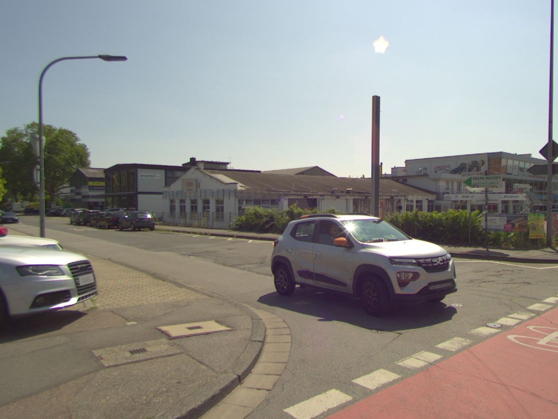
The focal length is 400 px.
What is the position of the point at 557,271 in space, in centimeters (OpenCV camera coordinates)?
(651, 139, 887)

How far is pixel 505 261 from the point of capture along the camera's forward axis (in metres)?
10.5

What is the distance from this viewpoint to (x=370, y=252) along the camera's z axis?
5.87 metres

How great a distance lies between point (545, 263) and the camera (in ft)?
32.5

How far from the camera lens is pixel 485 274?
8703mm

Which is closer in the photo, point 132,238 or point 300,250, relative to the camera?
point 300,250

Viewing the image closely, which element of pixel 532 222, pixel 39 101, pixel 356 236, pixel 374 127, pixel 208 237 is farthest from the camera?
pixel 208 237

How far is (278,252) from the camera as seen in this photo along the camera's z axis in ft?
25.9

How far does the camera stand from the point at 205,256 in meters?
13.3

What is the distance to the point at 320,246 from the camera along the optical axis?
6.83m

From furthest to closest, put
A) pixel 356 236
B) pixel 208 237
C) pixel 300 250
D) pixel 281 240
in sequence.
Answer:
pixel 208 237 > pixel 281 240 > pixel 300 250 > pixel 356 236

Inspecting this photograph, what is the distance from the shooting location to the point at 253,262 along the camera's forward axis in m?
11.9

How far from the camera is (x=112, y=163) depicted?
220ft

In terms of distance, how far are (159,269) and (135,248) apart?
651 centimetres

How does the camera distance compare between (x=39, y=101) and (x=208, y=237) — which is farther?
(x=208, y=237)

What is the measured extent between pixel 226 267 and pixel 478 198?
52652 mm

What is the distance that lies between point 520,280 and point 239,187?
99.9ft

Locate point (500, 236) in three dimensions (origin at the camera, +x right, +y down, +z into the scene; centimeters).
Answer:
(754, 89, 1307)

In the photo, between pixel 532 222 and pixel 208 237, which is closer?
pixel 532 222

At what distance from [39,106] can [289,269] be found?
918cm

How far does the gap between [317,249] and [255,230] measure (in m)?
16.3

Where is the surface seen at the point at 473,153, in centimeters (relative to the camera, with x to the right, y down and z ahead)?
(3435, -949, 6849)

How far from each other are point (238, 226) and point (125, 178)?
135 feet
